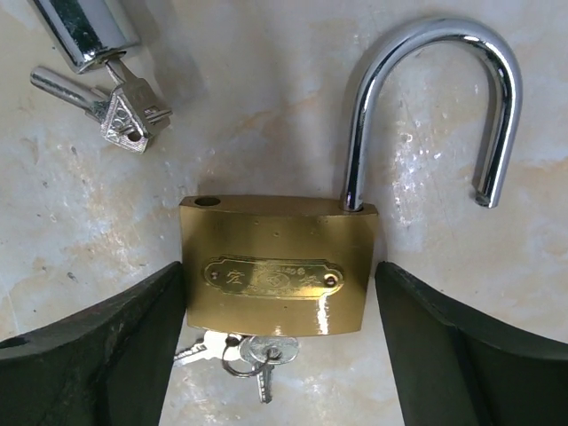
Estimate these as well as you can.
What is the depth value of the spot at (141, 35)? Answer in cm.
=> It's about 11.9 centimeters away.
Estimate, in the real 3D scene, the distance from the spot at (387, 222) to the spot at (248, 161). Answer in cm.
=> I get 5.6 centimeters.
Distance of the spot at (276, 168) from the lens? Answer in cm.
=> Somewhere near 13.5 centimeters.
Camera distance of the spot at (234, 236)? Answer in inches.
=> 5.0 inches from the camera.
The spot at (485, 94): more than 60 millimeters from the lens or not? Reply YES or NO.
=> YES
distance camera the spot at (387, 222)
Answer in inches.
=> 5.6 inches, roughly.
